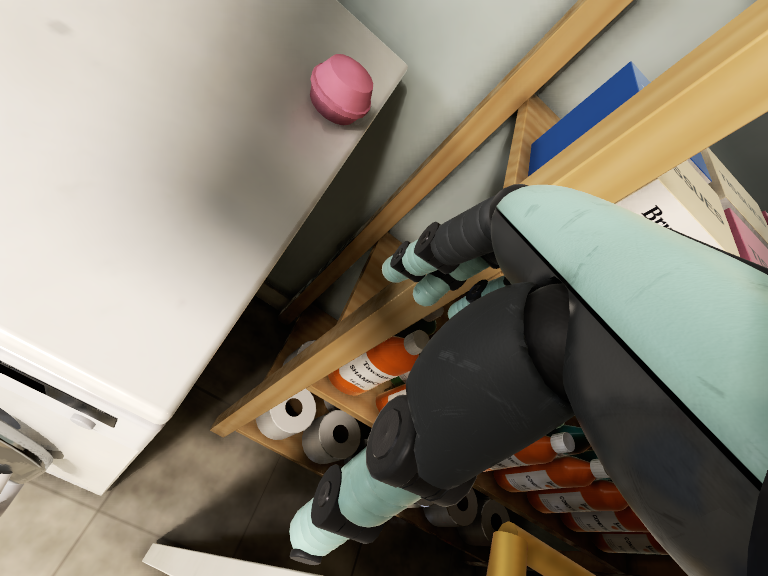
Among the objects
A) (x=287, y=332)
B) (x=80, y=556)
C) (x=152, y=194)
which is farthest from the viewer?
(x=287, y=332)

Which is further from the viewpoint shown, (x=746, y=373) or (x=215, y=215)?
(x=215, y=215)

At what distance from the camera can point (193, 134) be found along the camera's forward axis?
329 millimetres

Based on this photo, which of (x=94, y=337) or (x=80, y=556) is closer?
(x=94, y=337)

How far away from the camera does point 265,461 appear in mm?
1057

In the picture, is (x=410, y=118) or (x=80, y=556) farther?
(x=80, y=556)

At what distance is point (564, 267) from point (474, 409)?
1.24 inches

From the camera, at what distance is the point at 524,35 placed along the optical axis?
571 millimetres

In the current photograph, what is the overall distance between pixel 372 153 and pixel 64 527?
941mm

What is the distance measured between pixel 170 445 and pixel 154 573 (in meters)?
0.249

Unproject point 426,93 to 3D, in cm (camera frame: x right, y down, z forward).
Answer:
(6.9, -31.6, 66.7)

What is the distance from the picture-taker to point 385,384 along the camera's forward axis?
0.731 meters

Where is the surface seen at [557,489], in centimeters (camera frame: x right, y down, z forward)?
(31.8, 36.9, 75.3)

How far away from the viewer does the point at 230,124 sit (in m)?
0.355

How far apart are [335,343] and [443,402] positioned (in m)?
0.459

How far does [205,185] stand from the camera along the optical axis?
1.034 feet

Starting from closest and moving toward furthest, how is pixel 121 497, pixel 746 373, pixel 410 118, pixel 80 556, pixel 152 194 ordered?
pixel 746 373
pixel 152 194
pixel 410 118
pixel 80 556
pixel 121 497

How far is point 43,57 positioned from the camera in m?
0.287

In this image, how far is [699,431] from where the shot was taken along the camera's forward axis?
1.82 inches

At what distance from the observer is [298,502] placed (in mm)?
1059

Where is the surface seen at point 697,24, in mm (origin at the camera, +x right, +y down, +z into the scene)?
(388, -326, 509)

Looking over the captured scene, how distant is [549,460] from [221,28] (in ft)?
2.335

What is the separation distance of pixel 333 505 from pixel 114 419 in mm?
213
